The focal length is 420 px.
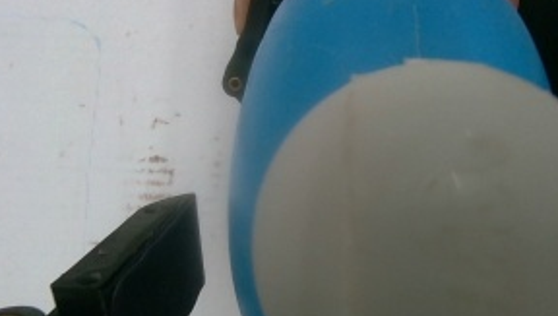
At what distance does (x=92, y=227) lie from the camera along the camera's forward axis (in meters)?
0.399

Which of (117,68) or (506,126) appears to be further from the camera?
(117,68)

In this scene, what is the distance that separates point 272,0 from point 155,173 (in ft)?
0.904

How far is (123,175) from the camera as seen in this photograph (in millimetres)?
398

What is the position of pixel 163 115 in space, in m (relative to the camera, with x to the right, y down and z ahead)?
(-0.103, -0.038, 0.397)

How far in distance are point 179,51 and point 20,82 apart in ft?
0.491

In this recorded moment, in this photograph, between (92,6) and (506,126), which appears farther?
(92,6)

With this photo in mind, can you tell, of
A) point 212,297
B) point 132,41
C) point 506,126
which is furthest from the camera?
point 132,41

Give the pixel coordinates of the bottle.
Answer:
[303, 72]

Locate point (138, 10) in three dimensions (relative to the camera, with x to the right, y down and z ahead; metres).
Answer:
(-0.126, -0.133, 0.407)

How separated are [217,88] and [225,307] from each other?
198 millimetres

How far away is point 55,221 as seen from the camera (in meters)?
0.404

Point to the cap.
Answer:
(448, 266)

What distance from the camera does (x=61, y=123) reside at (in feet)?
1.343

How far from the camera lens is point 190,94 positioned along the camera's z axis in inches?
15.57

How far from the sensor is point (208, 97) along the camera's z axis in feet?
1.290

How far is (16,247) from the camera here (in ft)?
1.337

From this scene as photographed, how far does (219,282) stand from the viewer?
0.380 m
